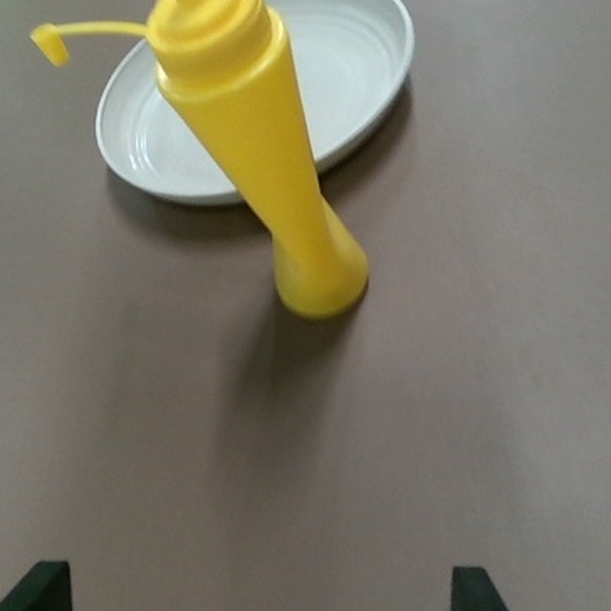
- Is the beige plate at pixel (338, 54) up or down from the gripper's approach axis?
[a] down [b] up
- b
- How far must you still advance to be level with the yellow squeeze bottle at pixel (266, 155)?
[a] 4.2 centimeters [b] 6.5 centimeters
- b
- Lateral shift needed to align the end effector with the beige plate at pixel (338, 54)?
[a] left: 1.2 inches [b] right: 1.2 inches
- b
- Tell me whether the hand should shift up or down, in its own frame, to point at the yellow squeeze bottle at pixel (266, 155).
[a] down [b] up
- b
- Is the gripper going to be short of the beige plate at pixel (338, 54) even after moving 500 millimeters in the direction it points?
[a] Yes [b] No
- b
